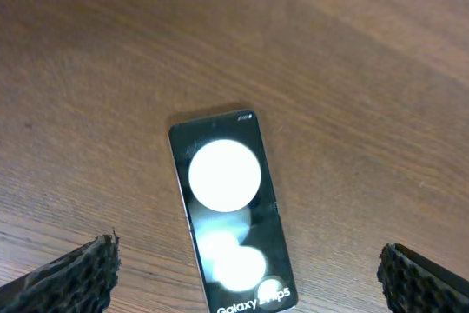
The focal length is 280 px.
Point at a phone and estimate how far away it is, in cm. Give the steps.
Position in the image: (224, 181)
Edge pixels: (189, 227), (277, 206)
Size in the image = √((277 − 189)² + (227 − 206)²) = 90 px
Physical size ≈ 7.1 cm
Depth = focal length × physical size ÷ size in the image = 280 × 7.1 ÷ 90 = 22.1 cm
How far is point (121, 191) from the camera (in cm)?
21.8
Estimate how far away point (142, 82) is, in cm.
22.4
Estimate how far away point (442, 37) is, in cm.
27.2
